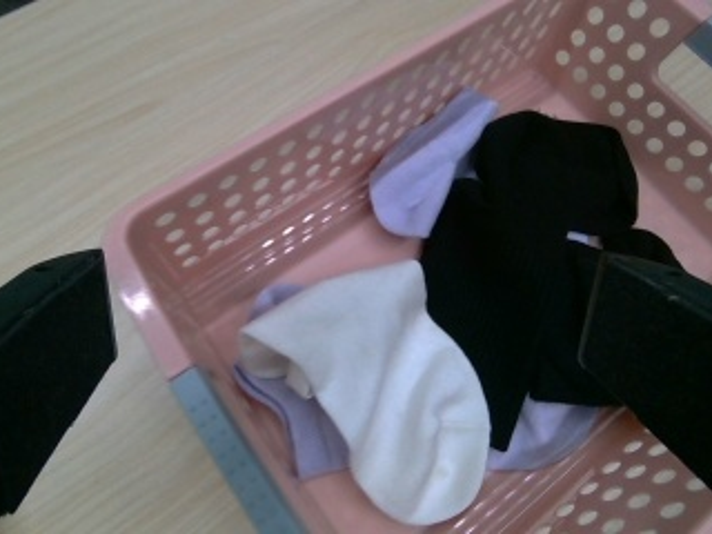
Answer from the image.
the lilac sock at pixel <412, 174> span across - 3.6 cm
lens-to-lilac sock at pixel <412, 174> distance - 26.1 cm
